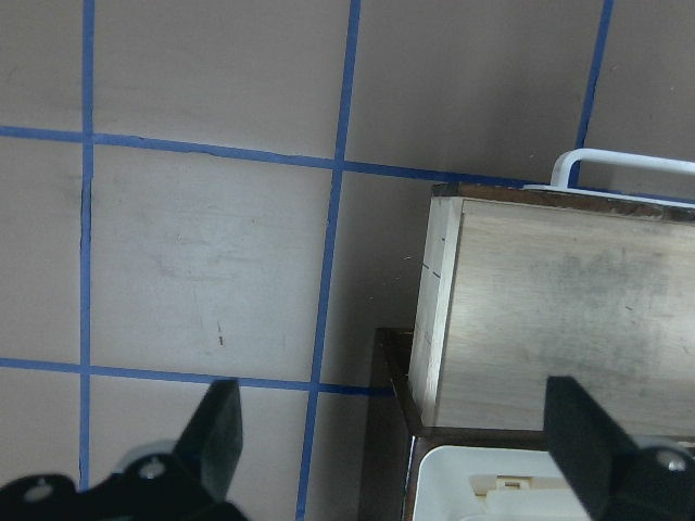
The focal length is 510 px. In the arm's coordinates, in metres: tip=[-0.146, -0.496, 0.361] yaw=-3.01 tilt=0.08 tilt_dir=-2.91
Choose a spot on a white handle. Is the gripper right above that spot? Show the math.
White handle: pixel (582, 154)
Spot straight below the gripper: (347, 227)
Gap right in the picture ≈ 0.162 m
Gap up in the picture ≈ 0.069 m
Picture right, in the arm's axes = (cos(yaw), sin(yaw)) = (cos(-3.01), sin(-3.01)) = (-0.991, -0.131)
Picture up, in the arm's axes = (-sin(yaw), cos(yaw)) = (0.131, -0.991)
Move = gap right * picture right + gap up * picture up = 0.162 * (-0.991, -0.131) + 0.069 * (0.131, -0.991) = (-0.152, -0.090) m
Target = tip + move = (-0.146, -0.496) + (-0.152, -0.090) = (-0.298, -0.586) m
Length of the move = sqrt((-0.152)^2 + (-0.090)^2) = 0.177 m
Lined up (within 0.02 m)? 0.177 >= 0.02, so no
